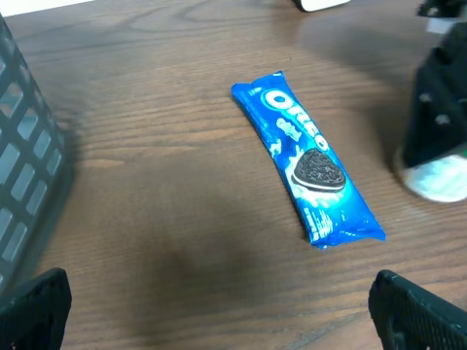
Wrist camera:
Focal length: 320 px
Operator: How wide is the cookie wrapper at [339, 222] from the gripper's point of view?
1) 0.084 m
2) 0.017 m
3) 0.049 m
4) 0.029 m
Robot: 3
